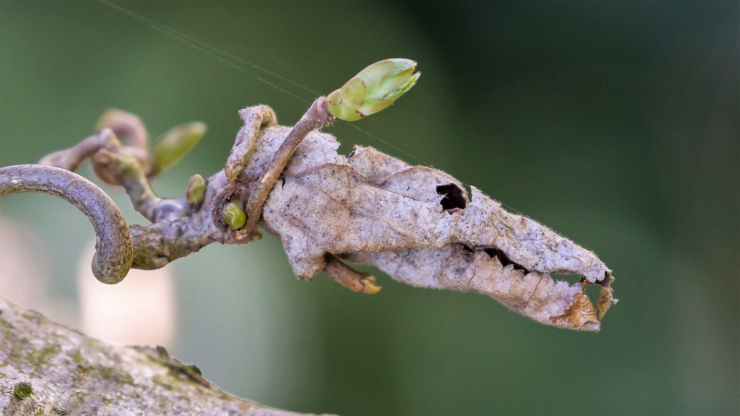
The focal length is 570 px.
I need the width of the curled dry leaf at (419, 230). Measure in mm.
It measures about 14 mm.
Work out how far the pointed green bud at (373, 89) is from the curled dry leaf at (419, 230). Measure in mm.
It's about 18 mm.
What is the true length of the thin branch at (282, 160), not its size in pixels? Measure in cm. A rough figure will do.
2 cm, roughly.
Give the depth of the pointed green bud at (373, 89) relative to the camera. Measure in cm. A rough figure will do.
That's 6 cm.
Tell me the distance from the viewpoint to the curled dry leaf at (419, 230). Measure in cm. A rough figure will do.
7 cm.
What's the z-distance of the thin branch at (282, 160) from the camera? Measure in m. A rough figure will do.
Estimated at 0.06 m.
